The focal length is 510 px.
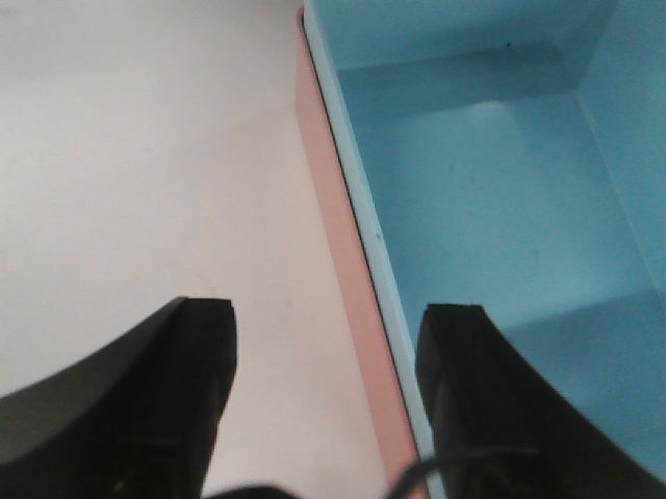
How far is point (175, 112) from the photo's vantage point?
362 millimetres

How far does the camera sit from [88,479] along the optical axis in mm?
62

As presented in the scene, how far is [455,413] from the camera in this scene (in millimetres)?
83

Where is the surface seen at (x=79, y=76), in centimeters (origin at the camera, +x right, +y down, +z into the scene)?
(-16.7, -10.4, 35.7)

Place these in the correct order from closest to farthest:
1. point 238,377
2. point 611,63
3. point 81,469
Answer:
point 81,469 → point 238,377 → point 611,63

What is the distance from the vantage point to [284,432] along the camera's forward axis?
321 millimetres

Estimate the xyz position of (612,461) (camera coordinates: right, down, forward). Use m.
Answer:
(0.039, 0.031, 0.068)

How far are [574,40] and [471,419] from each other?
1.287ft

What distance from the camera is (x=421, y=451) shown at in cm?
21.5

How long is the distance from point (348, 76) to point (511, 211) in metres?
0.152

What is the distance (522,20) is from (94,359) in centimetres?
37.5

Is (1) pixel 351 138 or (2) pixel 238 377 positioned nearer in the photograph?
(1) pixel 351 138

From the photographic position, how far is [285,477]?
1.032 feet

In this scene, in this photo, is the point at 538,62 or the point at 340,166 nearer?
the point at 340,166

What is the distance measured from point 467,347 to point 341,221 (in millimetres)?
185

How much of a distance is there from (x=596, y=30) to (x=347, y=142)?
0.813ft

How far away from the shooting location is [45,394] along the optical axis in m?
0.074

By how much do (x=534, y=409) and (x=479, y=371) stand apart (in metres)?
0.012

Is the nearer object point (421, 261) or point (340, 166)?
point (340, 166)

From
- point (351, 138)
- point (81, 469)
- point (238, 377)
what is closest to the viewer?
point (81, 469)

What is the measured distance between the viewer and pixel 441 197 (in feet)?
1.186

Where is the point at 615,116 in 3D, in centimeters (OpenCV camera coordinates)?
(21.3, -8.0, 37.4)

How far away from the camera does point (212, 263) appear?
338mm
